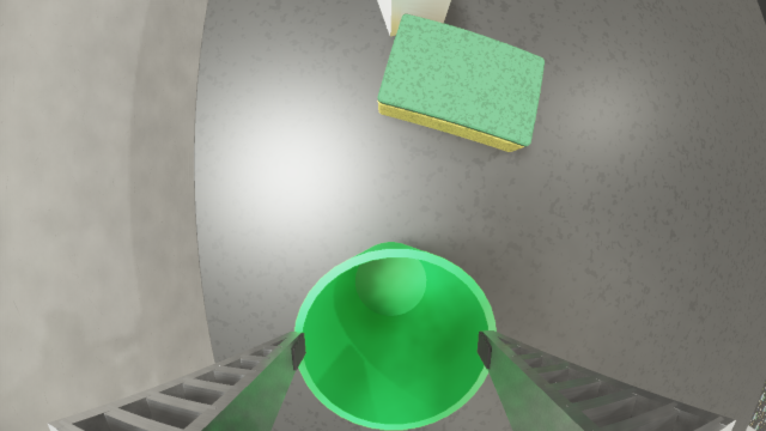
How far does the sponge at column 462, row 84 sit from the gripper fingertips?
About 15.4 centimetres from the sponge at column 462, row 84.

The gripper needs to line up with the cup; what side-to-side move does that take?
About 0.2 centimetres to the right, I think.

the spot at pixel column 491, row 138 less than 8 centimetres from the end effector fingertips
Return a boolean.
false

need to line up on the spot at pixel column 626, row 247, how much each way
Just 19.6 centimetres to the right and 1.5 centimetres up.

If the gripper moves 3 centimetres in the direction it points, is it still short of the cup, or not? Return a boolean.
true

